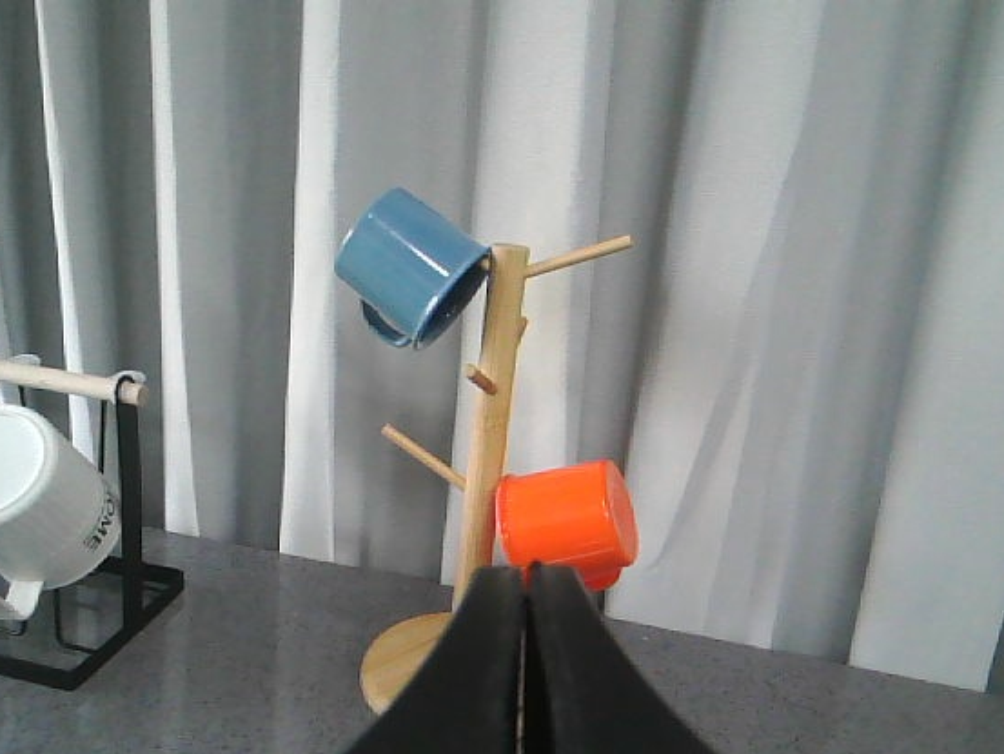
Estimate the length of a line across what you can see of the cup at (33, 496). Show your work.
Physical size ≈ 12.0 cm
Opposite edges: (33, 413), (33, 611)
Size in the image = 611 − 413 = 198 px
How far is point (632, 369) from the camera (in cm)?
66.2
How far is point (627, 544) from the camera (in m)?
0.534
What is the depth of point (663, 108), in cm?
60.3
